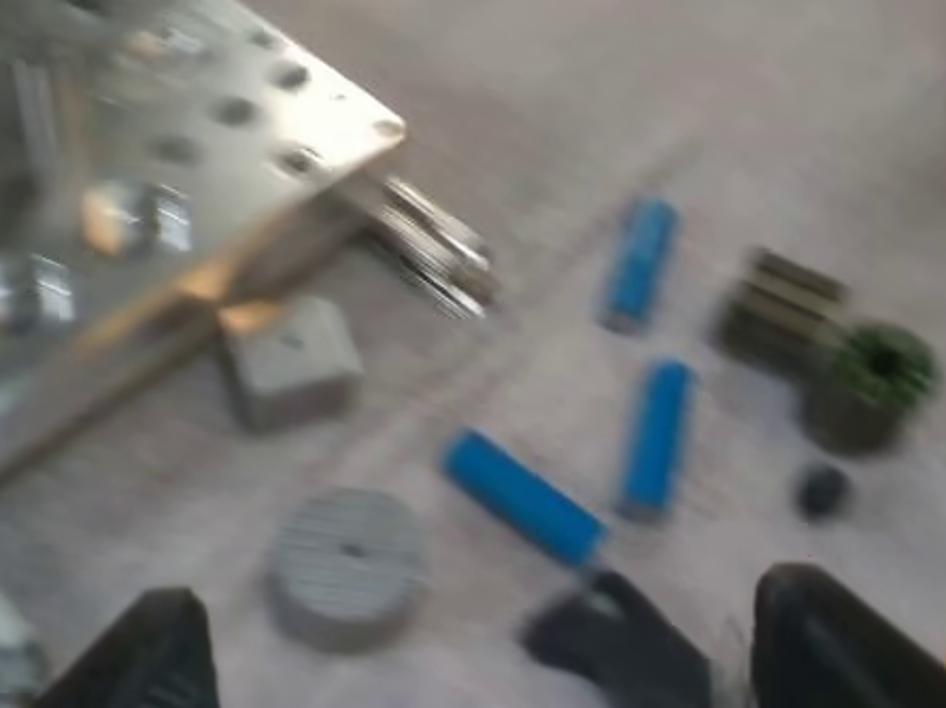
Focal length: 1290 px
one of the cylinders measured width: 0.021m
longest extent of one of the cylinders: 0.063m
